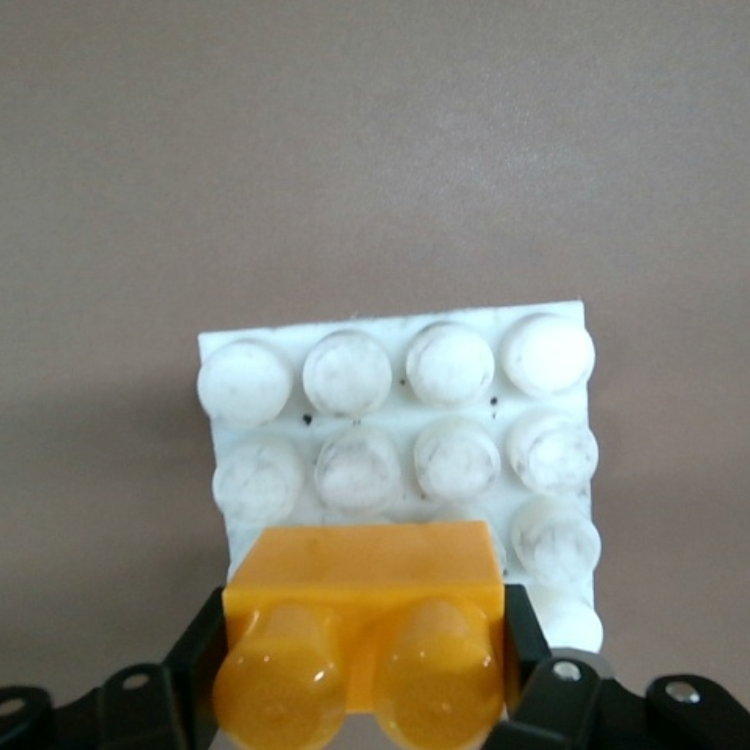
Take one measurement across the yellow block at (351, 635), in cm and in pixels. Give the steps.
True size ≈ 6.0 cm
Edges: (228, 635), (500, 635)
Apparent size = 500 − 228 = 272 px
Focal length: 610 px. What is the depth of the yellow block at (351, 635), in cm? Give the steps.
Distance from the camera = focal length × true size / apparent size = 610 × 6.0 / 272 = 13.5 cm
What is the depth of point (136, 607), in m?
0.21
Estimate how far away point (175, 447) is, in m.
0.20
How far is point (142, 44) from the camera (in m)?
0.18
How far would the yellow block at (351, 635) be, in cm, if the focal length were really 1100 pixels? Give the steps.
Distance from the camera = focal length × true size / apparent size = 1100 × 6.0 / 272 = 24.3 cm
